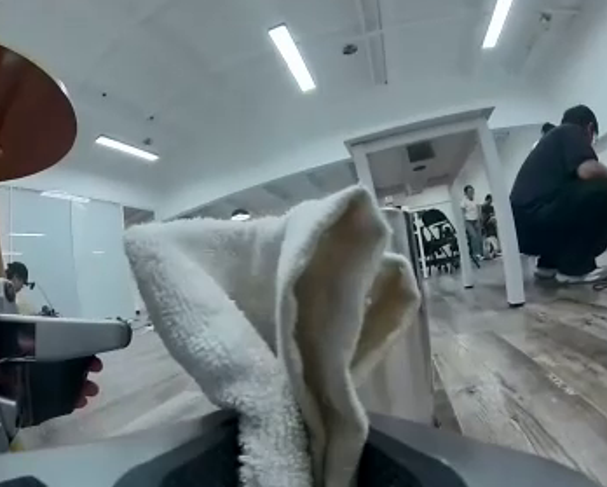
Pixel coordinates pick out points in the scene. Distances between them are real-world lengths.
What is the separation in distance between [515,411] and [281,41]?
3385mm

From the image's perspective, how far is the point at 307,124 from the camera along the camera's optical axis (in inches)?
188.69

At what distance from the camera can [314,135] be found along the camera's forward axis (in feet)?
15.59

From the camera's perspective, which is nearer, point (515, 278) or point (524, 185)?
point (515, 278)

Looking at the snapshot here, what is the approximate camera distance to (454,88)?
4.02 m

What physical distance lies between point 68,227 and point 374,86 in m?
5.88

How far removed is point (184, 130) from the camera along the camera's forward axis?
5057 millimetres

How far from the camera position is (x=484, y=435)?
0.810 feet

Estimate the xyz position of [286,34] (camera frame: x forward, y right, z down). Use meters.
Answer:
(2.472, -0.152, -2.239)

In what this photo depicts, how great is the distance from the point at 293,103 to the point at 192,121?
6.599 feet

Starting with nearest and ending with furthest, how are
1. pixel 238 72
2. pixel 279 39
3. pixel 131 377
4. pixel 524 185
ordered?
pixel 131 377 < pixel 524 185 < pixel 279 39 < pixel 238 72

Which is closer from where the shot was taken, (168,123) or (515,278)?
(515,278)

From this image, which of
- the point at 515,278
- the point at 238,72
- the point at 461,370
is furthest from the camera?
the point at 238,72

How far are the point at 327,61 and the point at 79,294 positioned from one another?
5.53m

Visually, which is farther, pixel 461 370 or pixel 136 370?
pixel 136 370

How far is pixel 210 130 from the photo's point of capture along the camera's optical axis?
524.7 centimetres

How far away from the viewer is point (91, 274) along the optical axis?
3.79 m

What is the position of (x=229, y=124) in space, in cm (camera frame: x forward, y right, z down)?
(518.2, -150.1, -248.1)

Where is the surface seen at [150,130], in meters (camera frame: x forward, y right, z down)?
(4.666, -2.992, -2.335)

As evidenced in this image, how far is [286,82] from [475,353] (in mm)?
4927

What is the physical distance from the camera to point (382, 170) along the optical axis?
1292 mm

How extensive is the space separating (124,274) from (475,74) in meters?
7.44

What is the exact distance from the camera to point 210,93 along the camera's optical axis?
4233 mm
